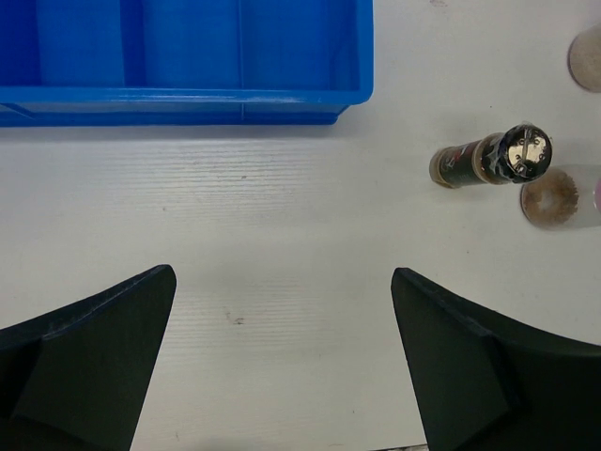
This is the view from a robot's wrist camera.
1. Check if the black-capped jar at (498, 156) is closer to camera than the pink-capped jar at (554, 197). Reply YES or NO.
YES
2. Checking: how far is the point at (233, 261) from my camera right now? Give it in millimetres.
329 millimeters
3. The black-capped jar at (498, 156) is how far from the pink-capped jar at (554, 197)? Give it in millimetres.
167 millimeters
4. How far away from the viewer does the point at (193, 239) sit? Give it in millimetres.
323 millimeters
